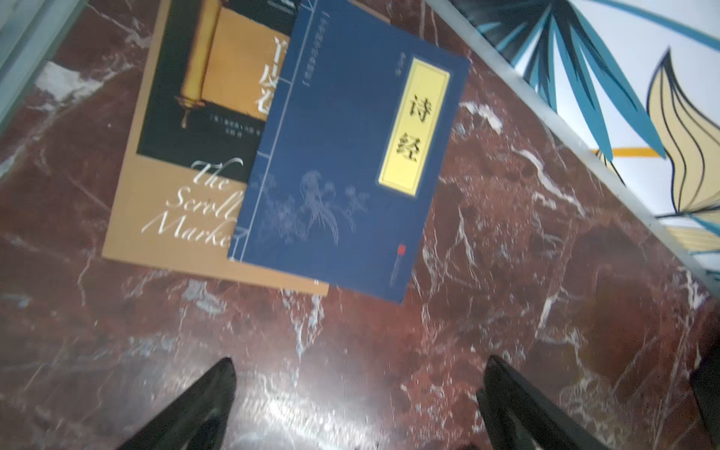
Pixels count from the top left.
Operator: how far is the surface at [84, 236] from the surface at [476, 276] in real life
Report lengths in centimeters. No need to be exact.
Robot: 32 cm
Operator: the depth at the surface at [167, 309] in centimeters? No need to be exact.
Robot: 18 cm
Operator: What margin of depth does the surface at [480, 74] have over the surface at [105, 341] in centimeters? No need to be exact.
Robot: 7 cm
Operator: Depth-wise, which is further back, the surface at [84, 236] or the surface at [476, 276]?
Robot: the surface at [476, 276]
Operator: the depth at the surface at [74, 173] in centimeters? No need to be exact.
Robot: 16 cm
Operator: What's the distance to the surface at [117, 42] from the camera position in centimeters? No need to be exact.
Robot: 16 cm
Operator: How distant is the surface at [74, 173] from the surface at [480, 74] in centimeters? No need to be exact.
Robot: 33 cm
